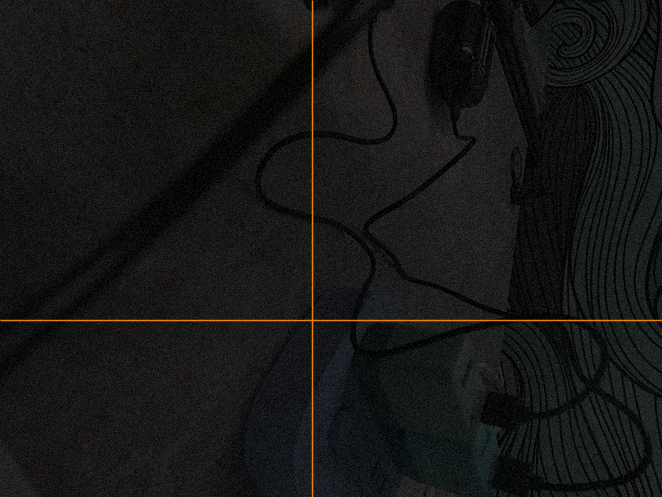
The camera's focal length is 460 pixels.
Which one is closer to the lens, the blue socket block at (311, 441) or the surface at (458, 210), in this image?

blue socket block at (311, 441)

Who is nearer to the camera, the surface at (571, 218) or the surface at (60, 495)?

surface at (60, 495)

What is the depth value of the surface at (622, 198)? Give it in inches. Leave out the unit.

21.1

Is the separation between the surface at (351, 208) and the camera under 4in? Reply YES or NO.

NO

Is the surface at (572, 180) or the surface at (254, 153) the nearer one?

surface at (254, 153)

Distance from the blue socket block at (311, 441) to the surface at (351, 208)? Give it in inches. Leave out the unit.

4.2

